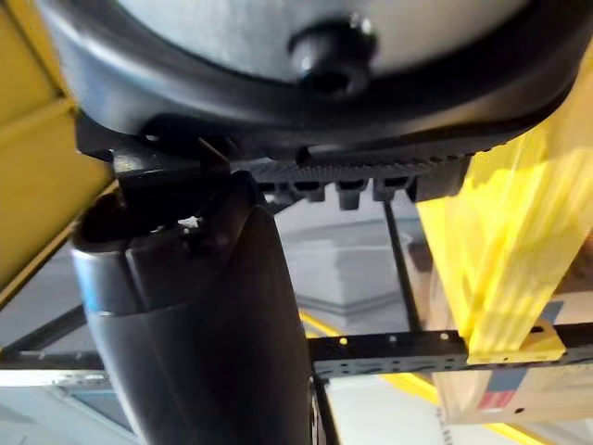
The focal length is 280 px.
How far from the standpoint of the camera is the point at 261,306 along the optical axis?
7.4cm

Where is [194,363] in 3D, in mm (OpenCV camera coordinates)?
(-24, 30, 62)

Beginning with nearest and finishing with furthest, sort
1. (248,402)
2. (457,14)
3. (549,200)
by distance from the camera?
(457,14) → (248,402) → (549,200)

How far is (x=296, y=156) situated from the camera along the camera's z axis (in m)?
0.067

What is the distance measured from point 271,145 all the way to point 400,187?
0.046 metres

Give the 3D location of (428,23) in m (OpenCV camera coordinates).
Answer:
(0.021, -0.034, 0.046)

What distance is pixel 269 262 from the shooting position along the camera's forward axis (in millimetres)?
76

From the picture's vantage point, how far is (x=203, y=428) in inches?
2.56

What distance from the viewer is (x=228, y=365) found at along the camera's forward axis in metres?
0.065

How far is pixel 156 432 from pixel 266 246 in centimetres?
4.9

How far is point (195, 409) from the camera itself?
6.5 cm

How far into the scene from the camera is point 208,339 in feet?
0.202

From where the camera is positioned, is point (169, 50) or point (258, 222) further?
point (258, 222)

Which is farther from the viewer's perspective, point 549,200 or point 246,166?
point 549,200

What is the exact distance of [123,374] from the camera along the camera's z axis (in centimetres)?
6.1

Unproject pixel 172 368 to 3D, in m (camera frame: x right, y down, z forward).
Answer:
(-0.028, 0.031, 0.062)

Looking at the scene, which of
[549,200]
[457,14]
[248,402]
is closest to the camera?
[457,14]

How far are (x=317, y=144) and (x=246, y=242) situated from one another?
28 millimetres

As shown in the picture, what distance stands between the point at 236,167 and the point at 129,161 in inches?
0.93

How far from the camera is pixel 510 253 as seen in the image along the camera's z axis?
0.571ft

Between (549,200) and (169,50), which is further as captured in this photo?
(549,200)

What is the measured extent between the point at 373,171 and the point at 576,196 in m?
0.130

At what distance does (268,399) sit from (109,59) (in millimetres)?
81
